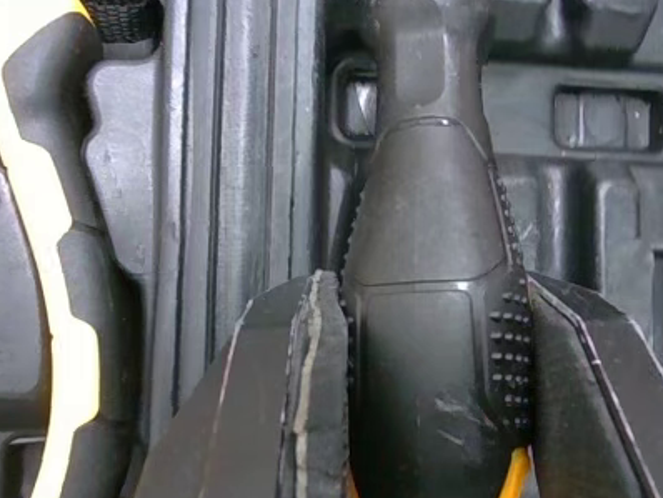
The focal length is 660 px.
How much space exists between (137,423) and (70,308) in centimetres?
2.2

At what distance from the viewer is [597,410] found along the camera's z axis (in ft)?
0.20

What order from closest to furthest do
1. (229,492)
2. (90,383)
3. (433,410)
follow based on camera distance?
(229,492) → (433,410) → (90,383)

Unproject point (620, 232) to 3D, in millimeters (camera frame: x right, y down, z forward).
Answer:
(53, -3, 117)

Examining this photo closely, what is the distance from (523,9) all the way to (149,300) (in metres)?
0.08

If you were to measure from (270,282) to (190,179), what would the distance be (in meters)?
0.02

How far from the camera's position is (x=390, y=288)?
80 mm

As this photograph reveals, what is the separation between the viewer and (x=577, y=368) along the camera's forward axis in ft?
0.22

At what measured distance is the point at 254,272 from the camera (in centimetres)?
11.0

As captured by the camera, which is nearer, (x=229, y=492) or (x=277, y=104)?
(x=229, y=492)

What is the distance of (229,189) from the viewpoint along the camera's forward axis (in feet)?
0.36

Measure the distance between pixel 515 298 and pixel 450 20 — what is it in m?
0.04

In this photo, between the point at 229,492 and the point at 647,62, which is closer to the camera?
the point at 229,492

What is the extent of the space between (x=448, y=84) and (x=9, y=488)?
0.325 ft

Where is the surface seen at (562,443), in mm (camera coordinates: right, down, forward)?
(25, 22, 70)

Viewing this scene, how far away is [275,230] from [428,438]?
4.7 centimetres

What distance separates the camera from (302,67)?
0.11 m

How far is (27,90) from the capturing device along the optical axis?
0.359 feet

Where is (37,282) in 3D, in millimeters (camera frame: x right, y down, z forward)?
(-47, 5, 109)

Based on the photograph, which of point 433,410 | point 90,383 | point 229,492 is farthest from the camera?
point 90,383

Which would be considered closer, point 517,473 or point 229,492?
point 229,492

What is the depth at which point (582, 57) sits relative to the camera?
0.12 metres

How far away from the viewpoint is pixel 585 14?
0.393 feet
